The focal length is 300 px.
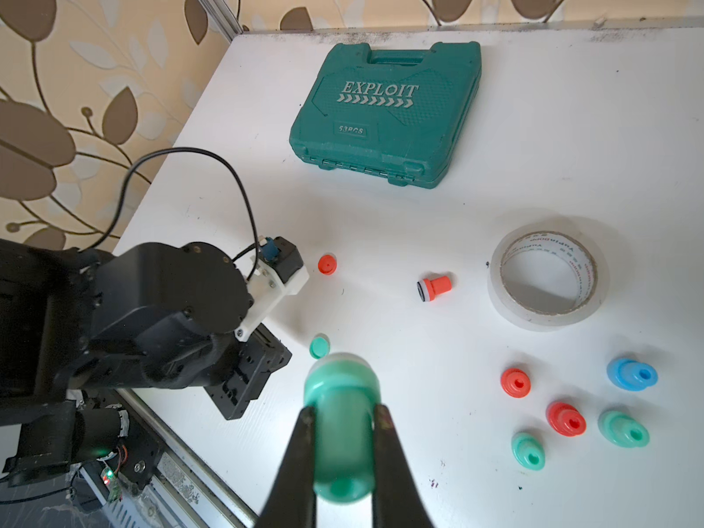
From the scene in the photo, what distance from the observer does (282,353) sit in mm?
289

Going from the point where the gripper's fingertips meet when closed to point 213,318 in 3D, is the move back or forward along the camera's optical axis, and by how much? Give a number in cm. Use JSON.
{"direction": "forward", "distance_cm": 8.8}

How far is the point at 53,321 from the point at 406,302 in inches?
12.42

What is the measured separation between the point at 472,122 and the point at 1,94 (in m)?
0.764

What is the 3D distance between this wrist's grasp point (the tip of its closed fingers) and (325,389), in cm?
1.3

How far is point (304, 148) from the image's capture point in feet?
1.473

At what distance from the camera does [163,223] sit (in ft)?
1.861

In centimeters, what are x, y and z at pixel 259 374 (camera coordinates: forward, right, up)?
(26.7, -8.4, -9.3)

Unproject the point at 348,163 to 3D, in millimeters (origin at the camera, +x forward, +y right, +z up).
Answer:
(432, -6, 139)

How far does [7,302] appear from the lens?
0.503 ft

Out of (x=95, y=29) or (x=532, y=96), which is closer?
(x=532, y=96)

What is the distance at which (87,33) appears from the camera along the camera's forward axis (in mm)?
540

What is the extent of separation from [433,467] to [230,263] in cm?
28.0

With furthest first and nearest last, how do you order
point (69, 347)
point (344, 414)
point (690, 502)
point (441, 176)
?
point (441, 176)
point (690, 502)
point (69, 347)
point (344, 414)

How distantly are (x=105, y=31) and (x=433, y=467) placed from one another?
881 millimetres

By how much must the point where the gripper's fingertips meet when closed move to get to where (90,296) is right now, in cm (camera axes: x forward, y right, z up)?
(6.9, -14.7, 3.2)

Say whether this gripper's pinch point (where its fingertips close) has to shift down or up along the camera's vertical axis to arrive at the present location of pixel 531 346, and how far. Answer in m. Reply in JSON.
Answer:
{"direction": "down", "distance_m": 0.031}

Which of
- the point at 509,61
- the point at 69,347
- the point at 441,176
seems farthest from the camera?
the point at 509,61

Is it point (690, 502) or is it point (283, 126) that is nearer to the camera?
point (690, 502)

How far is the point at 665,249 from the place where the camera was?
0.302 metres

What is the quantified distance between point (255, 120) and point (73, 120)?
0.361m

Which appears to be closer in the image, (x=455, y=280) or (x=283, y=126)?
(x=455, y=280)

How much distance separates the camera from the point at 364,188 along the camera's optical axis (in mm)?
440

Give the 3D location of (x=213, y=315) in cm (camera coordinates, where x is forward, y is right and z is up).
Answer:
(18.5, -8.8, -3.0)

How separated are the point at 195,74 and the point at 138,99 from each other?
0.155 metres

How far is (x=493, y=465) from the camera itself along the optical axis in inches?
11.70

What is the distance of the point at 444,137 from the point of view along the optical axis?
0.368 m
